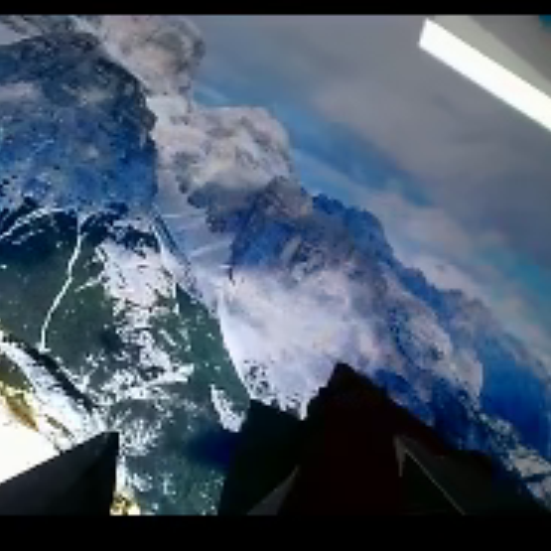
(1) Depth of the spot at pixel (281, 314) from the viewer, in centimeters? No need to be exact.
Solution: It's about 70cm away.
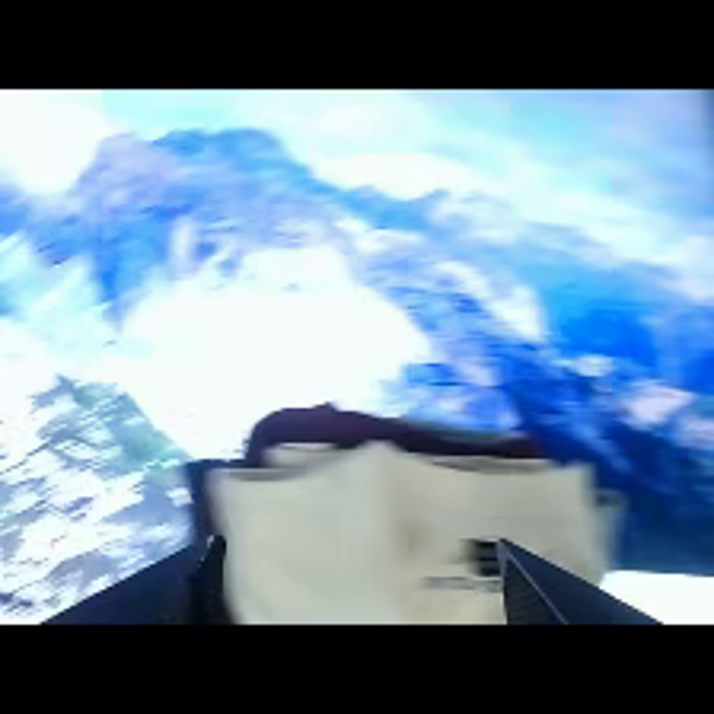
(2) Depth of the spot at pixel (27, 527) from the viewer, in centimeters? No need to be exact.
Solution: It's about 49cm away.
